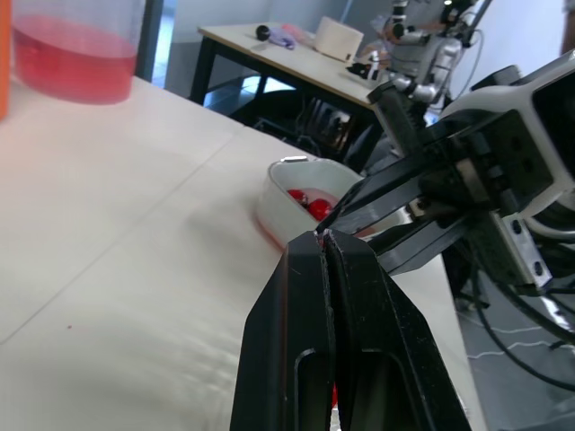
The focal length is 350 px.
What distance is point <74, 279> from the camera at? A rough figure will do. 29 cm
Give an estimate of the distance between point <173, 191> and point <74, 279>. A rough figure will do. 17 cm
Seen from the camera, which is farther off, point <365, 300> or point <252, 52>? Point <252, 52>
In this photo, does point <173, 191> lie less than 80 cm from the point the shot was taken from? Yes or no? Yes
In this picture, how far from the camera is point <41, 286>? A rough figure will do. 27 cm
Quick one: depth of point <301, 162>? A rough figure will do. 48 cm
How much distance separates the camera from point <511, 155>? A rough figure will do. 13 cm
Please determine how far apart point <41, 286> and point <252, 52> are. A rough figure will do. 114 cm
